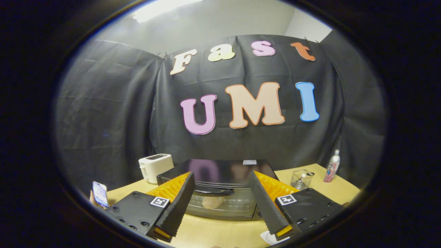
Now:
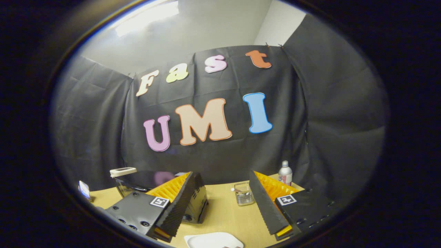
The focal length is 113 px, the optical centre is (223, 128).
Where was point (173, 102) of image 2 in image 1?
[219, 81]
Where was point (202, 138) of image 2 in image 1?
[255, 121]
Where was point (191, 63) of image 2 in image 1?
[235, 44]
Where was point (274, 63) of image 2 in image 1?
[317, 57]
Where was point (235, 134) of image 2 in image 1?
[287, 120]
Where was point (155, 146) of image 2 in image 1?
[194, 129]
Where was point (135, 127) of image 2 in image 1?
[169, 107]
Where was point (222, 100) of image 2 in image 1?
[276, 84]
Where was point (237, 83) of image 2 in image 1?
[289, 70]
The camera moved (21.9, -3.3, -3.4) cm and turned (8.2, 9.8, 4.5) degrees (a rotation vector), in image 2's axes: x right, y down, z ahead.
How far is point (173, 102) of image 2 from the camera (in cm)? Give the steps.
Match in image 1: (219, 81)
Lens distortion: too large to triangulate
Depth by eye ≈ 81.7 cm
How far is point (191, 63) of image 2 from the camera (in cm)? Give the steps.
Match in image 1: (235, 44)
Lens distortion: too large to triangulate
Depth by eye ≈ 88.3 cm
